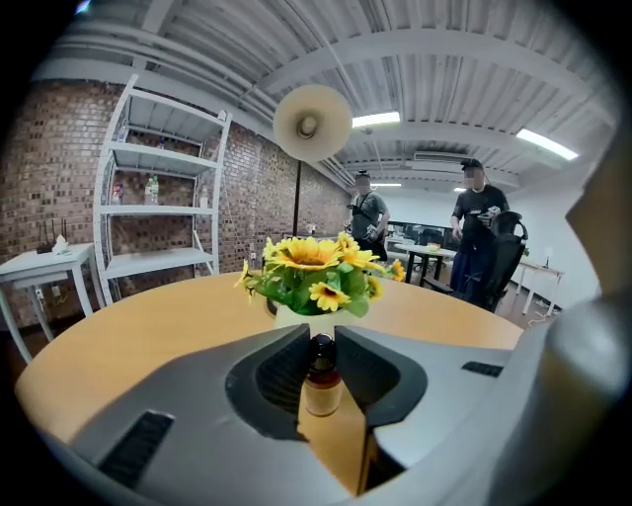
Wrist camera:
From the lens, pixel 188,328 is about 200 millimeters away.
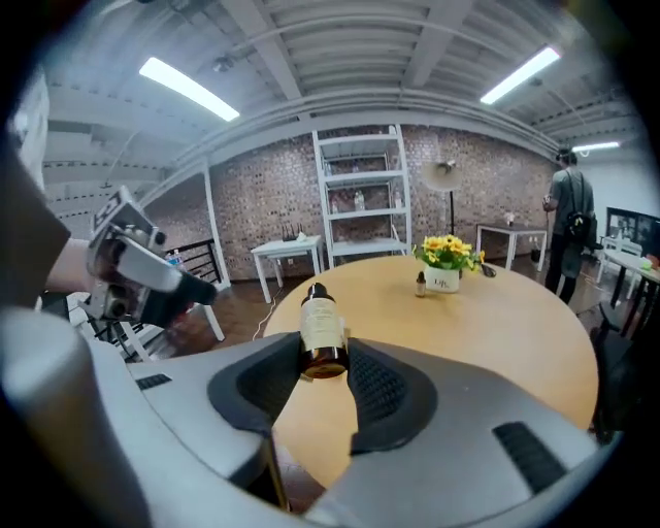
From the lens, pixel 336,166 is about 2168 millimeters away.
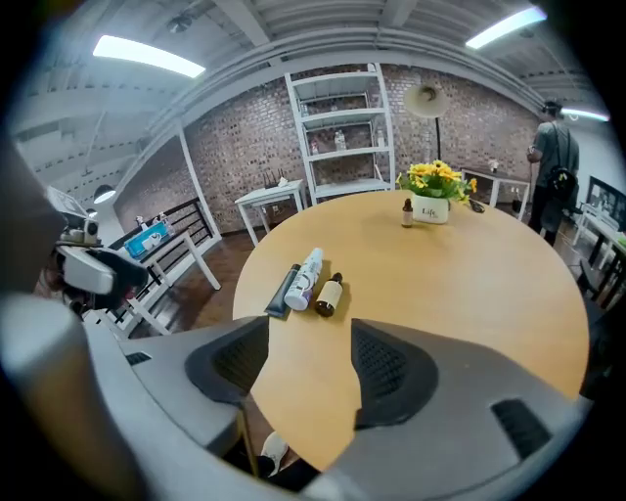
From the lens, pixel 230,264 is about 1943 millimeters away.
